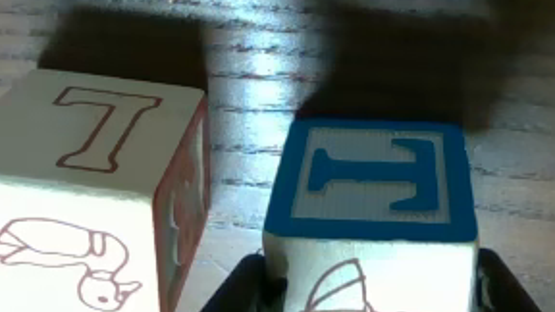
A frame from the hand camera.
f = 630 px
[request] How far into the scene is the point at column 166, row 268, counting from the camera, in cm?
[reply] 10.1 centimetres
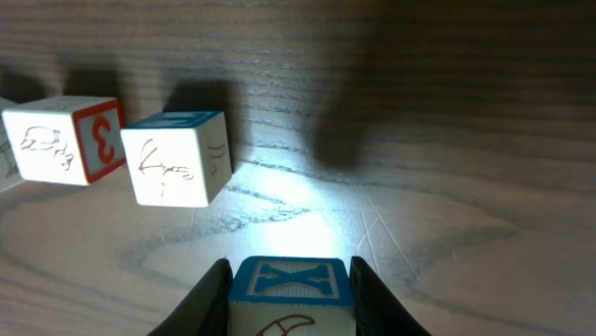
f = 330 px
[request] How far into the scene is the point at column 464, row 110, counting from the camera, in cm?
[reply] 12.3 centimetres
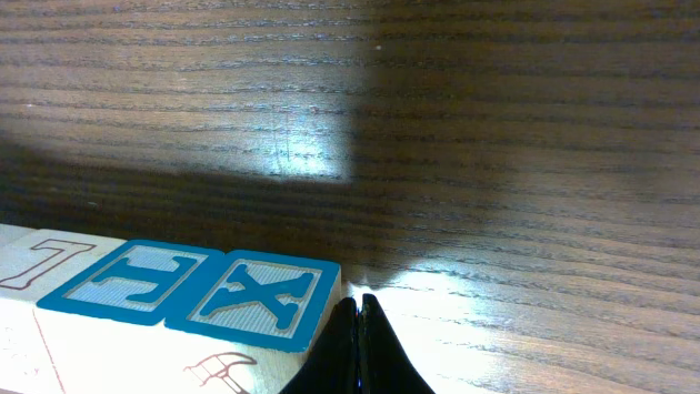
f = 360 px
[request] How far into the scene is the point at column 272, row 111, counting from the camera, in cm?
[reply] 9.1 centimetres
